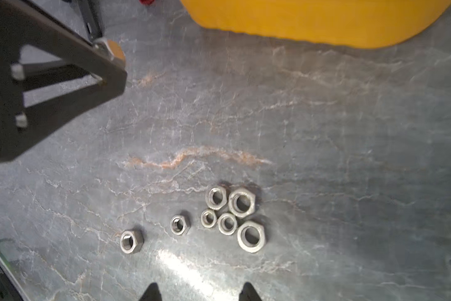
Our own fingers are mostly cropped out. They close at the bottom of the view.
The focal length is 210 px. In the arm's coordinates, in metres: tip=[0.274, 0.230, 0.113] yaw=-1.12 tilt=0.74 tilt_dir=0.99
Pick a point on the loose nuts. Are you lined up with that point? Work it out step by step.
Loose nuts: at (236, 209)
Spot straight below the gripper: (246, 256)
Error right in the image ≈ -0.007 m
Error up in the image ≈ 0.039 m
Image right, in the arm's axes = (cos(yaw), sin(yaw)) = (cos(-1.12), sin(-1.12)) = (0.436, -0.900)
Image up, in the arm's axes = (-sin(yaw), cos(yaw)) = (0.900, 0.436)
Move = error right × image right + error up × image up = -0.007 × (0.436, -0.900) + 0.039 × (0.900, 0.436) = (0.032, 0.023) m
New position = tip + move = (0.274, 0.230) + (0.032, 0.023) = (0.306, 0.253) m
Distance to move = √(0.032² + 0.023²) = 0.039 m
Lined up (within 0.02 m)? 0.039 ≥ 0.02, so no
